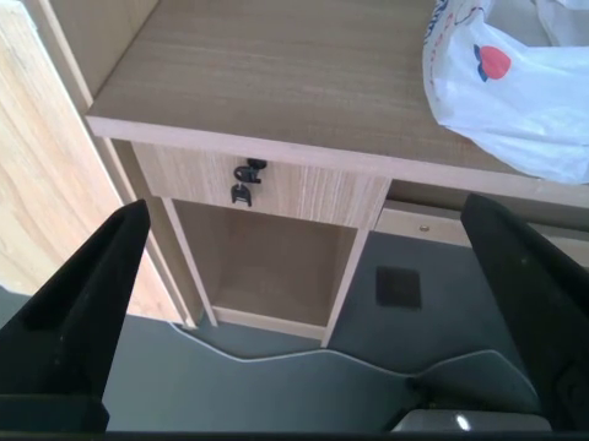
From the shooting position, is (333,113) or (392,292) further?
(392,292)

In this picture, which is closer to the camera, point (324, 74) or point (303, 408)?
point (324, 74)

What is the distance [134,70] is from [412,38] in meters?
0.34

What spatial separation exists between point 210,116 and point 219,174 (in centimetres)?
8.0

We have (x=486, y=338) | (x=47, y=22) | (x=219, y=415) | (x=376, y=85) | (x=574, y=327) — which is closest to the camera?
(x=574, y=327)

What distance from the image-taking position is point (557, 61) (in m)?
0.30

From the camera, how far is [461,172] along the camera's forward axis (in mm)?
397

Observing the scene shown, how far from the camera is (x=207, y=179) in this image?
48.6 centimetres

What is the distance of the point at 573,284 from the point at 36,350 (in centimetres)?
11.3

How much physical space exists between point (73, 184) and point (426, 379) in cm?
86.8

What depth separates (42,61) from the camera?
0.36m

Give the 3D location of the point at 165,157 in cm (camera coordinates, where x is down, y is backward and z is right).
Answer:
(-7.3, -46.6, -15.3)

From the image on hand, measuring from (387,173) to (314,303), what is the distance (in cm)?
58.4

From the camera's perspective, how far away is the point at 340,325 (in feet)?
3.43

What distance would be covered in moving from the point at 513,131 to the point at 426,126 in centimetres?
8.5

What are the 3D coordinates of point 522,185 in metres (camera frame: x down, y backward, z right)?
(-0.032, -0.398, 0.212)

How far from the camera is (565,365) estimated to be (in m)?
0.09

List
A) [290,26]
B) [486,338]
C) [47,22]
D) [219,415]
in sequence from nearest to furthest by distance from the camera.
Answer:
[47,22]
[290,26]
[219,415]
[486,338]

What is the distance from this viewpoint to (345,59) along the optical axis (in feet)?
1.58

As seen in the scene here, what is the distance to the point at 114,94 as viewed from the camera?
0.43 metres

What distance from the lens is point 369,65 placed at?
1.559 feet

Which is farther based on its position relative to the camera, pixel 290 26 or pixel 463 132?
pixel 290 26

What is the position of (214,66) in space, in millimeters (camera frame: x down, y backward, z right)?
(-176, -461, -93)
